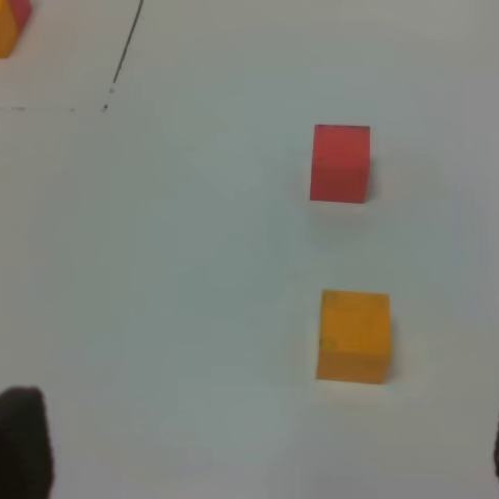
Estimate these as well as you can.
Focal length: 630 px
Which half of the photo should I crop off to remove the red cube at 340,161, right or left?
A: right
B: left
A
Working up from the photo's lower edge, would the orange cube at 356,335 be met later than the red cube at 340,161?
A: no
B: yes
A
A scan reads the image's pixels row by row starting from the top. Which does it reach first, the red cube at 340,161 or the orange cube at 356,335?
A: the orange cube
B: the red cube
B
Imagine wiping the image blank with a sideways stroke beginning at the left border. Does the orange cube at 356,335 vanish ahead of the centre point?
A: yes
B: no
B
